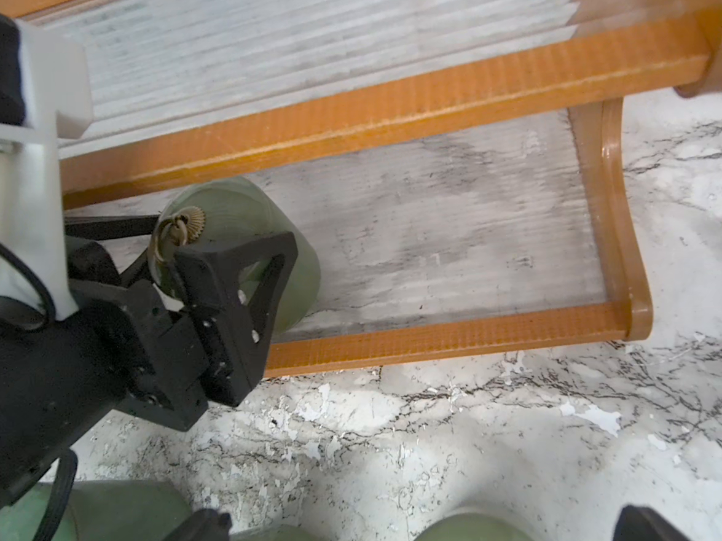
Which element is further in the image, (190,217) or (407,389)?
(407,389)

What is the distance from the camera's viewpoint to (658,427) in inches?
8.13

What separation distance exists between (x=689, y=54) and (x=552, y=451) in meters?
0.19

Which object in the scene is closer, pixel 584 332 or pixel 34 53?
pixel 34 53

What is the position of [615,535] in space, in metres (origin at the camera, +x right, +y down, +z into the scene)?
(0.060, 0.059, 0.087)

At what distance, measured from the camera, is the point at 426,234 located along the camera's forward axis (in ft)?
0.98

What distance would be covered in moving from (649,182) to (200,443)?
351 mm

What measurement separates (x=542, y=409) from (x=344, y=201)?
0.20 m

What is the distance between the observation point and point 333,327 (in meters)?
0.29

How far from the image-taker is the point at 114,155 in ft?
0.59

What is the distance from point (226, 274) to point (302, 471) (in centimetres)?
15.4

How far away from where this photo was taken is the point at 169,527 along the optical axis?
25.9cm

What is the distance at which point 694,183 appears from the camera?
0.25 meters

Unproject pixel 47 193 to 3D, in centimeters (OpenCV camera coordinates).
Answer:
(-10.1, -2.3, 15.1)

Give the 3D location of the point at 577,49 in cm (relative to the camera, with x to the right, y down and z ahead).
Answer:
(7.0, -6.6, 12.9)

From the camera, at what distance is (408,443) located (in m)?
0.25

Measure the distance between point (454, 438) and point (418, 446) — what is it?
0.075ft

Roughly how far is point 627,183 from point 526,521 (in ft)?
0.70

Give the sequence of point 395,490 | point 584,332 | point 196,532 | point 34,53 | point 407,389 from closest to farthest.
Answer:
1. point 196,532
2. point 34,53
3. point 584,332
4. point 395,490
5. point 407,389

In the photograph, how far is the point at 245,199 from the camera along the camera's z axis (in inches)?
9.28

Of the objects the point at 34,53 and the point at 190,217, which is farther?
the point at 190,217

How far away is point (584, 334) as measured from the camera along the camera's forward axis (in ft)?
0.71

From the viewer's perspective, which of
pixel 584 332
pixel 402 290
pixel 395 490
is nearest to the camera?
pixel 584 332
